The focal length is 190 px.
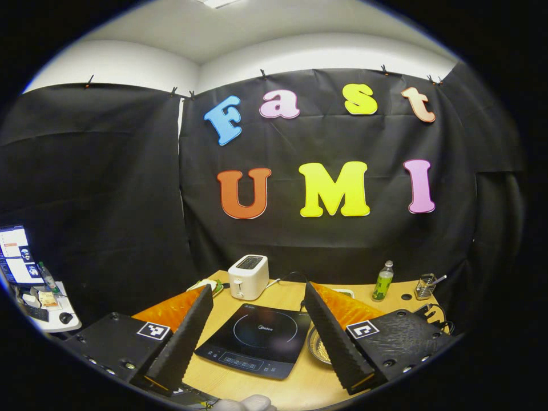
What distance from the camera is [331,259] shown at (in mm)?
846

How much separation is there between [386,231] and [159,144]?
1401mm

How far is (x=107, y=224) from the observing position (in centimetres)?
63.5

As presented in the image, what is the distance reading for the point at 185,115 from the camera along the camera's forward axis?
1.10m

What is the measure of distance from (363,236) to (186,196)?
1069 mm

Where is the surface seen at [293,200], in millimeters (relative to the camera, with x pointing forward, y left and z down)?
(900, -95, -27)

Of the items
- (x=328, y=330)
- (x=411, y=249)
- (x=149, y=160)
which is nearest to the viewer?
(x=328, y=330)

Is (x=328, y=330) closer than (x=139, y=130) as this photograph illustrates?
Yes

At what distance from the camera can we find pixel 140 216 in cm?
81.4

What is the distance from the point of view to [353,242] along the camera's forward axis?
81.3cm

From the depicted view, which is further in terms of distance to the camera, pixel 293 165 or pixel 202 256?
pixel 202 256

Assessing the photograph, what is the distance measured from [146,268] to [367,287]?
1.15 metres

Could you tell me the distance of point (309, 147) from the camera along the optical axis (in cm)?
85.9

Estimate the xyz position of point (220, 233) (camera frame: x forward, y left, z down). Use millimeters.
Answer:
(1025, 315, 188)

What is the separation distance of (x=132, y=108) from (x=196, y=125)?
490 mm

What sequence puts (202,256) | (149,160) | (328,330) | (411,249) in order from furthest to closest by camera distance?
(202,256) → (149,160) → (411,249) → (328,330)

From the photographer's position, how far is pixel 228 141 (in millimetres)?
994

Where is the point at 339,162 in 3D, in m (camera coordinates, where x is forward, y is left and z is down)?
(0.821, -0.317, -0.235)

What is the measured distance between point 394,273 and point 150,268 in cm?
134.0

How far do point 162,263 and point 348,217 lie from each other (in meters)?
1.06

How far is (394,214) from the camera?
74.1 cm

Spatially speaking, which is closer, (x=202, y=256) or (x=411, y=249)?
(x=411, y=249)

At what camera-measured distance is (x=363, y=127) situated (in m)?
0.76
